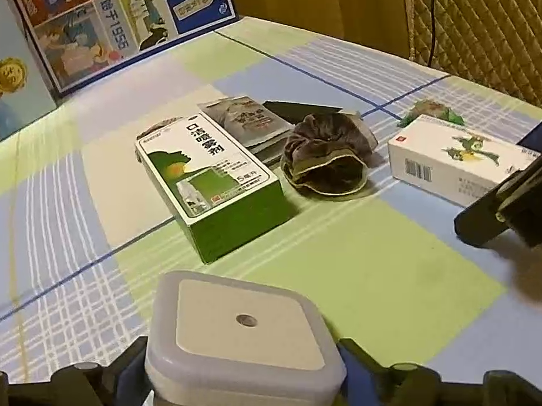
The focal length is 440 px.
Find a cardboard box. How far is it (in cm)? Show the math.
Pixel: (220, 192)
Opposite edges: (168, 205), (252, 154)
Size in the image = sqrt((252 - 168)^2 + (205 - 154)^2) = 98 px
True size ≈ 5.7 cm
Distance = focal length * true size / size in the image = 440 * 5.7 / 98 = 25.6 cm
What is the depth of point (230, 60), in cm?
46.5
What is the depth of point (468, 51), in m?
0.70
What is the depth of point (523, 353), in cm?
15.2
